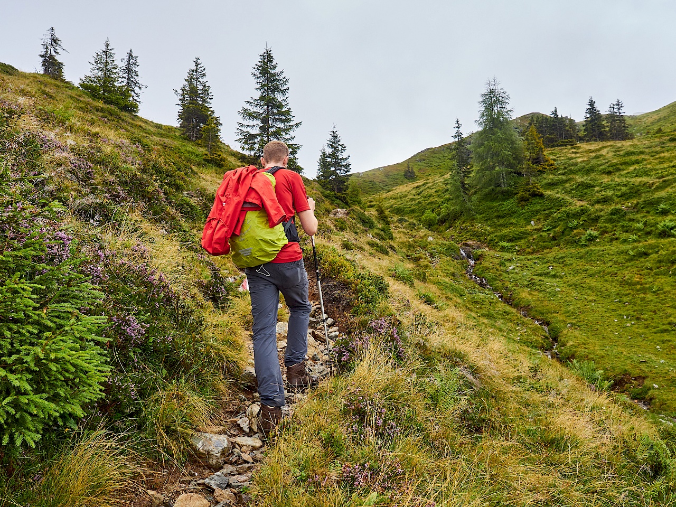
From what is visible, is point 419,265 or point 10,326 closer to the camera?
point 10,326

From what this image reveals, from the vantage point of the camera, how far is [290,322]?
12.1ft

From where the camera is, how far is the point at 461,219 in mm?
37188

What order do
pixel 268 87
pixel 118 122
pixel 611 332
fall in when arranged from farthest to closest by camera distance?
pixel 268 87 → pixel 118 122 → pixel 611 332

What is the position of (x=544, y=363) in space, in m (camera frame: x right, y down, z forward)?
(7.35, 3.93, 10.45)

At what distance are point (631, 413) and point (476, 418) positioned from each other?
303 inches

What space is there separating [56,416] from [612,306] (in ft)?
68.3

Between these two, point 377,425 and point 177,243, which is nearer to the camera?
point 377,425

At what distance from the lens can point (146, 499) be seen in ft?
7.20

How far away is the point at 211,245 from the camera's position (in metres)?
3.07

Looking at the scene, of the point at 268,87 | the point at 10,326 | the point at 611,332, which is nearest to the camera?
the point at 10,326

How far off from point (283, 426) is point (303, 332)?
1075mm

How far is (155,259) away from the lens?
449 centimetres

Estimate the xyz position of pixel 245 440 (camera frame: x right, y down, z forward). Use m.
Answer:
(-0.96, 1.93, 3.03)

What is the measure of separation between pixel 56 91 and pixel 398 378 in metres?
28.2

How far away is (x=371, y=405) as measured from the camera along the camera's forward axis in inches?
130

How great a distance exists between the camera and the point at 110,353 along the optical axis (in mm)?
2674

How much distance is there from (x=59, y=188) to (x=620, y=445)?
9338 mm

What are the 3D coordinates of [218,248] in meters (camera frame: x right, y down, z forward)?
(-1.26, -0.05, 3.09)

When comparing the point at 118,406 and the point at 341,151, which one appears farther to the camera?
the point at 341,151

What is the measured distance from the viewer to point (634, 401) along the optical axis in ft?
31.3

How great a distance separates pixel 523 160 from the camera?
37281 millimetres

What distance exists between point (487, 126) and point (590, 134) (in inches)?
1714
